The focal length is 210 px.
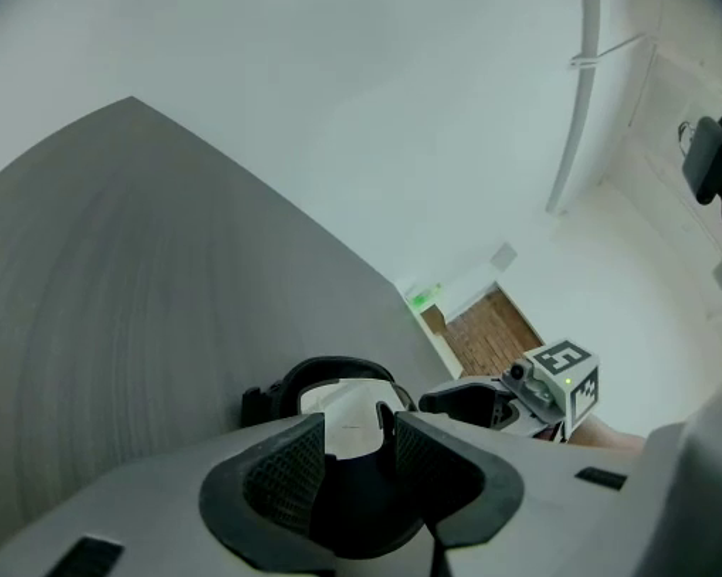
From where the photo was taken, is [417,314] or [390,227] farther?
[417,314]

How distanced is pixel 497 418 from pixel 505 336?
1.602 metres

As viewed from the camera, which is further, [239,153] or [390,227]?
[390,227]

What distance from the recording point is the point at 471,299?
1583 millimetres

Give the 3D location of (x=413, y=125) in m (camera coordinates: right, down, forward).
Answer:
(0.130, -0.410, 0.466)

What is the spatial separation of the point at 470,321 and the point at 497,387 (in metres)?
1.612

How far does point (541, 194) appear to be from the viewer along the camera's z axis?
1036mm

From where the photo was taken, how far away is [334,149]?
441 mm

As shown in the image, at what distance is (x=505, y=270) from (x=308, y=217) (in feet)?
4.973

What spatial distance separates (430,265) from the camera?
112.4cm

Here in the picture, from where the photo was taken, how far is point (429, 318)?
1.211 metres

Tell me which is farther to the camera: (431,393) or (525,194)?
(525,194)

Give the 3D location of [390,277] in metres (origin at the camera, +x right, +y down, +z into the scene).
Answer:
(0.144, -0.056, 1.030)

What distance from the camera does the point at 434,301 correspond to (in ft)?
3.908

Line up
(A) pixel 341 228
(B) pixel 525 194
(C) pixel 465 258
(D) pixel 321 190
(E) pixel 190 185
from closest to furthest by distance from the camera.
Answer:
(E) pixel 190 185 → (D) pixel 321 190 → (A) pixel 341 228 → (B) pixel 525 194 → (C) pixel 465 258

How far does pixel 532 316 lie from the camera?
1285 mm

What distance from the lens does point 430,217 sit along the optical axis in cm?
79.8

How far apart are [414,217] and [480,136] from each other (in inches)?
13.80

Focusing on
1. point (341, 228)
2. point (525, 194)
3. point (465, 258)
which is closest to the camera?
point (341, 228)

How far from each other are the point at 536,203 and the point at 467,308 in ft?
3.089

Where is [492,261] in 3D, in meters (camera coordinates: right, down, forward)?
(0.991, -0.218, 1.473)

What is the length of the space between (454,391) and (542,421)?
4.12 inches

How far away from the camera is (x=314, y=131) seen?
38.7cm
